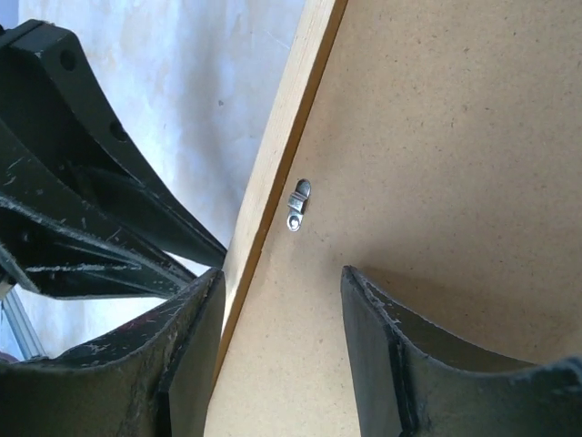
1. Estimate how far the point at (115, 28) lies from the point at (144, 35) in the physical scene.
~51 millimetres
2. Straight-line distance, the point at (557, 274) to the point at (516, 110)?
~50 millimetres
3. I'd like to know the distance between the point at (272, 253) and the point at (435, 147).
~86 millimetres
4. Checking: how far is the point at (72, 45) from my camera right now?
~147 millimetres
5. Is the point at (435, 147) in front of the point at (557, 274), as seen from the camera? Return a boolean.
false
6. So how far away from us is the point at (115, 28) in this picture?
~310 millimetres
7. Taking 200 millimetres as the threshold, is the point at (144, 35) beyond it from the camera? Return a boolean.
true
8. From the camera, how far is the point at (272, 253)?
~183 millimetres
